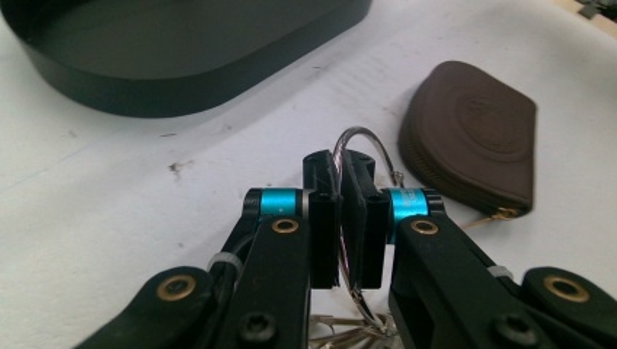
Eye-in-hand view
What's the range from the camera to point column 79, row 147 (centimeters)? 16.7 centimetres.
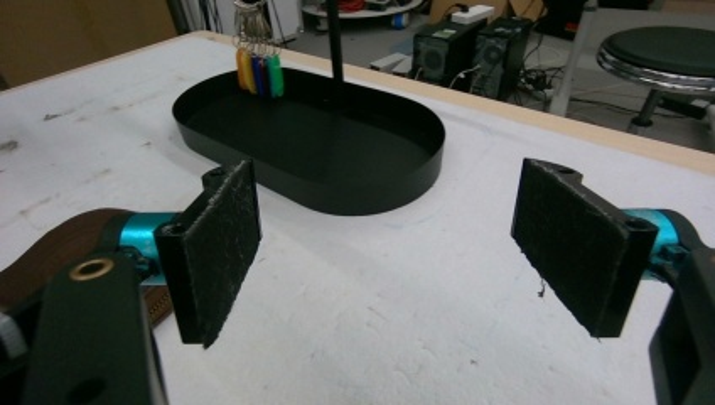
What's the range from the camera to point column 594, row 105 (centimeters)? 168.5 centimetres.
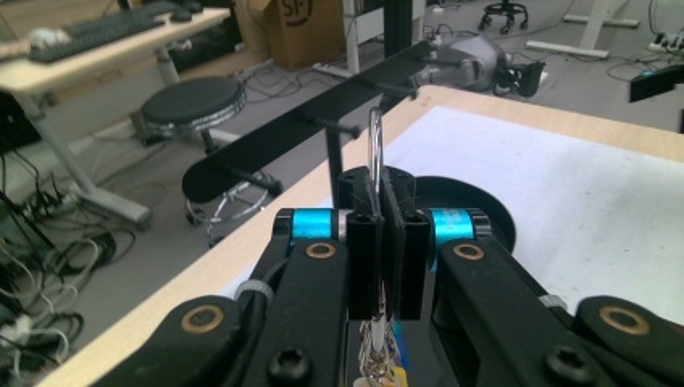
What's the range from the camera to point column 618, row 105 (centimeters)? 177.4 centimetres.
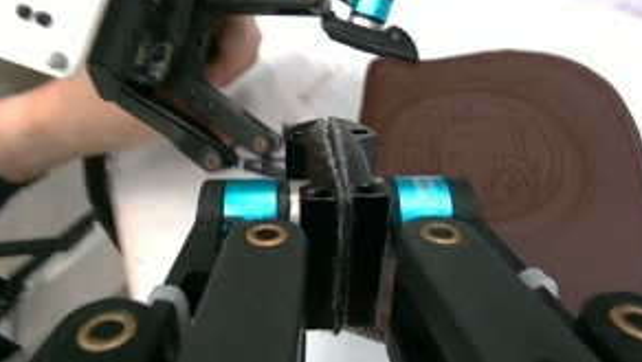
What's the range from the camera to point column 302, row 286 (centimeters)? 6.5 centimetres.
